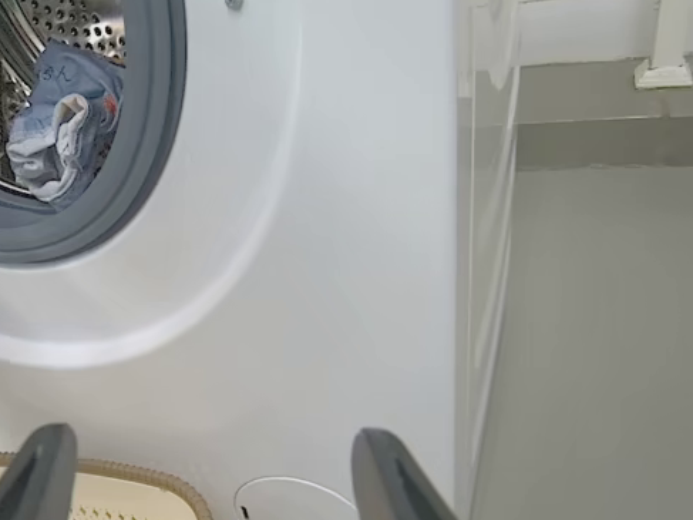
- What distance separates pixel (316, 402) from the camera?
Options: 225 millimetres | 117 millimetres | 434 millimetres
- 434 millimetres
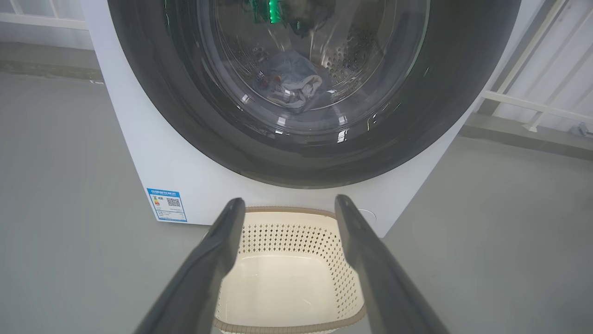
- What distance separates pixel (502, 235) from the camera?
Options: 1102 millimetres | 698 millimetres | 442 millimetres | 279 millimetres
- 698 millimetres
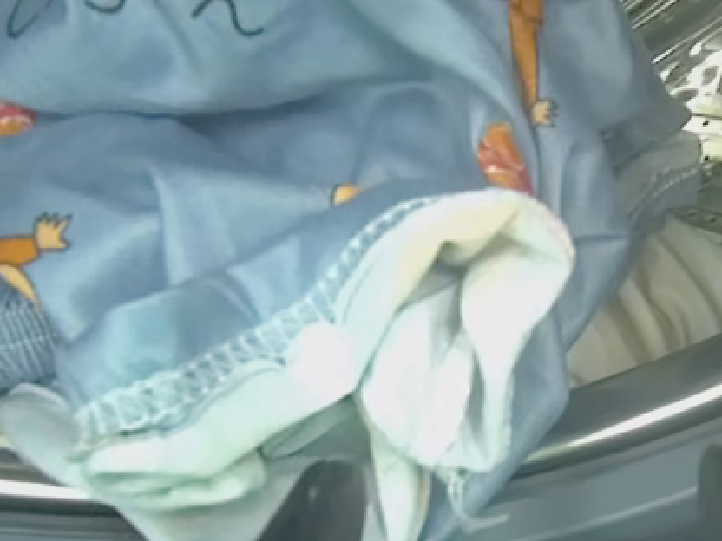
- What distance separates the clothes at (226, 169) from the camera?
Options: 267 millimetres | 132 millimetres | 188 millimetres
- 132 millimetres
